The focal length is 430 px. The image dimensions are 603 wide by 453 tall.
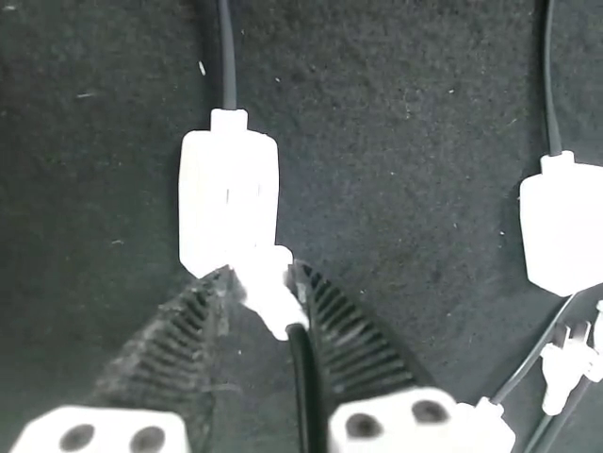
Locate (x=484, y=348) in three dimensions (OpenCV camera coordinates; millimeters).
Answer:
(82, 56, 189)

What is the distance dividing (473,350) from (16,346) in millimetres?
185

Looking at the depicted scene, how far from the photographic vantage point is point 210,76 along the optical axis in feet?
0.464

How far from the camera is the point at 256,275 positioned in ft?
0.427

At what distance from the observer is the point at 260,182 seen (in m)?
0.143

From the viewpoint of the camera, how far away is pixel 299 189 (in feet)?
0.512

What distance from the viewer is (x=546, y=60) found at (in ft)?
0.494

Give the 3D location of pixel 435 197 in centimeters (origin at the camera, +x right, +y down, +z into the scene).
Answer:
(5.3, -0.9, 16.4)

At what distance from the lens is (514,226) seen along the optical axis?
0.172m

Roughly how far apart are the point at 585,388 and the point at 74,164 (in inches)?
9.48

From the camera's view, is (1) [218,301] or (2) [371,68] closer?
(1) [218,301]

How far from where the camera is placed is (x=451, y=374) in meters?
0.190

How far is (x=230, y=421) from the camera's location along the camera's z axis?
0.190m

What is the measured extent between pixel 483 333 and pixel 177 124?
152 millimetres

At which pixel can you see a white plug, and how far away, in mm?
(271, 296), 122 mm

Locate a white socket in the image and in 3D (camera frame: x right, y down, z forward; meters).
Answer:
(229, 198), at (-0.022, -0.007, 0.141)

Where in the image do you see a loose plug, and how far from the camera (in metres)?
(565,362), 0.193 metres

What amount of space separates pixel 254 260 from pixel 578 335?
6.07 inches

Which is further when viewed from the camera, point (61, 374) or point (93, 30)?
point (61, 374)
